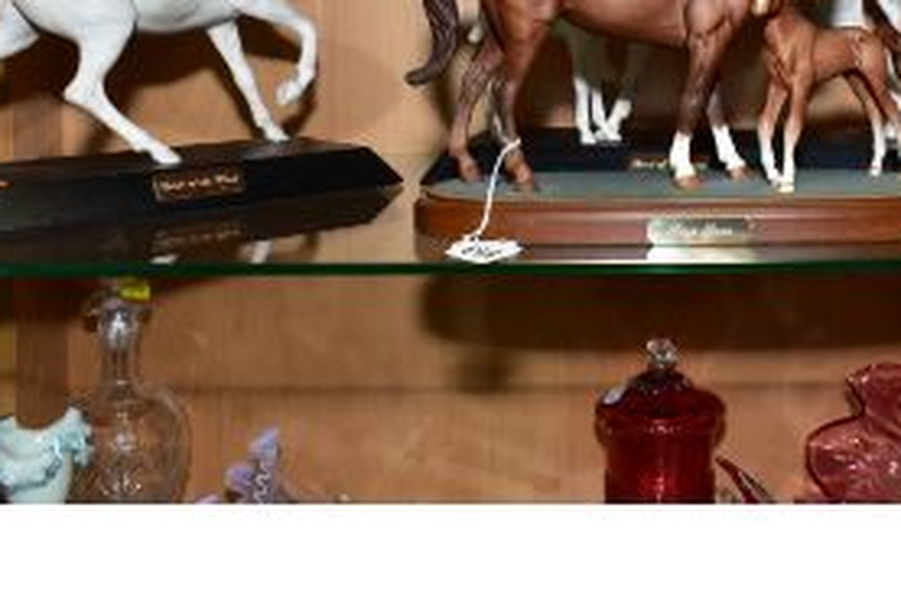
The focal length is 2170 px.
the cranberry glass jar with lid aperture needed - 6.1 cm
